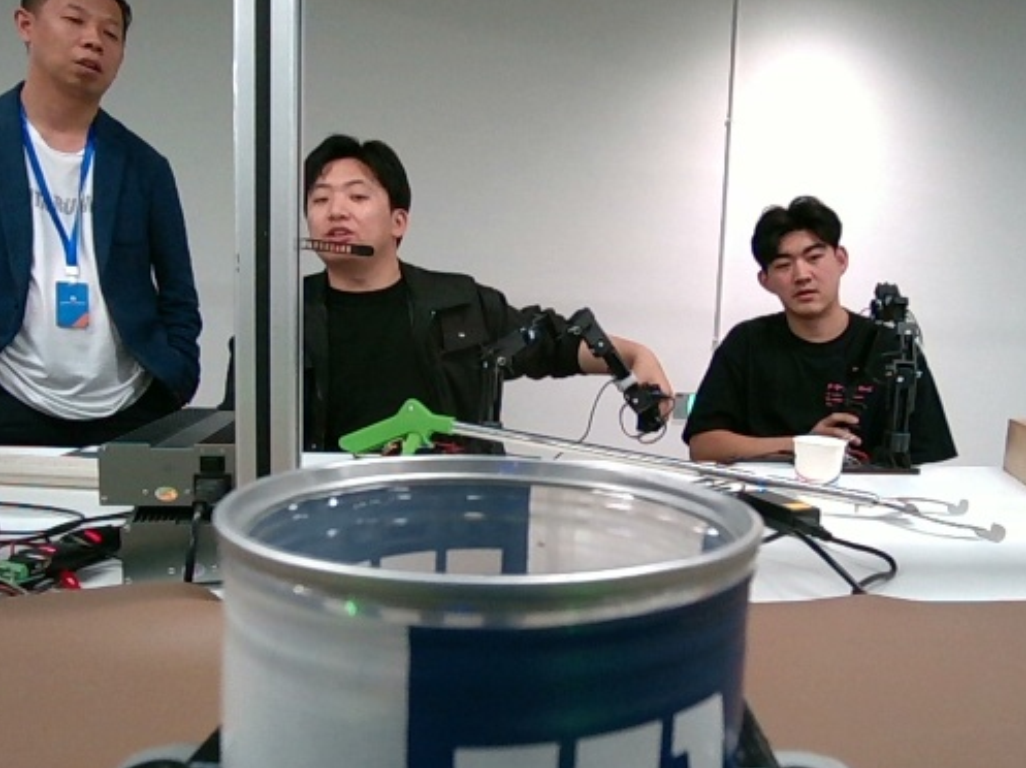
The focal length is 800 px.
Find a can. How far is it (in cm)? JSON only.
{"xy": [486, 657], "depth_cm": 9.5}
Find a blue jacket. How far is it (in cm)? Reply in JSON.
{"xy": [145, 275], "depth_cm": 162.2}
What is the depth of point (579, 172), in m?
3.609
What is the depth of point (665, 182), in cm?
365.6
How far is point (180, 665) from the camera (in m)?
0.502
